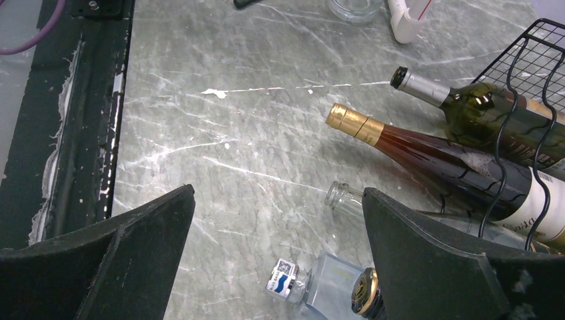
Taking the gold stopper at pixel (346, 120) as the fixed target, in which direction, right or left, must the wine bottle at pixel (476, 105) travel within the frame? left
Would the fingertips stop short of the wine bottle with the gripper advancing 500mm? no
